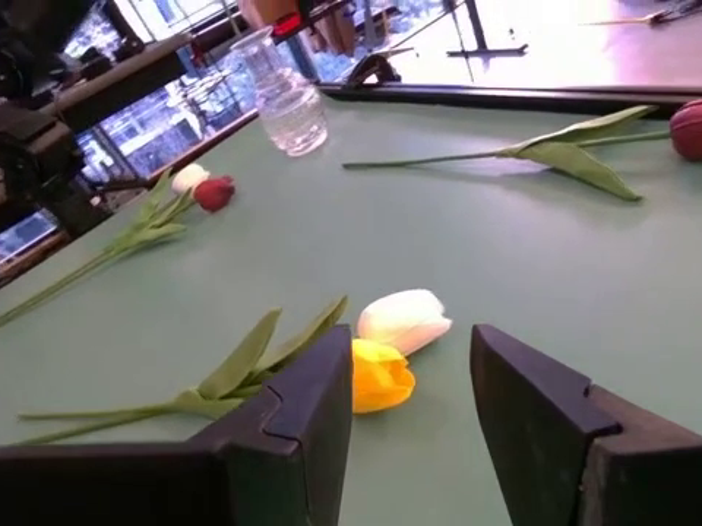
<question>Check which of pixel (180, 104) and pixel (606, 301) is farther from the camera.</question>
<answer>pixel (180, 104)</answer>
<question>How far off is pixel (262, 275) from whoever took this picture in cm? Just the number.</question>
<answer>38.1</answer>
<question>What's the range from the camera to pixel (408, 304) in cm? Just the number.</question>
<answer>24.1</answer>
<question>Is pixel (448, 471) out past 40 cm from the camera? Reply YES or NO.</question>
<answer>NO</answer>
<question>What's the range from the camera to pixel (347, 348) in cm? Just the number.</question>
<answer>9.0</answer>
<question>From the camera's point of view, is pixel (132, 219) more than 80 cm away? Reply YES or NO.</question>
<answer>NO</answer>
